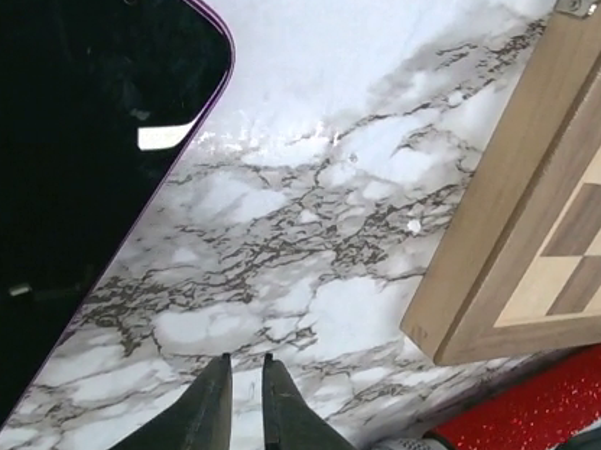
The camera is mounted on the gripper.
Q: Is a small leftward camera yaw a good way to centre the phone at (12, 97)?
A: yes
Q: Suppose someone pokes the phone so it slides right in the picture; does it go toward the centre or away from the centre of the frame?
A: toward the centre
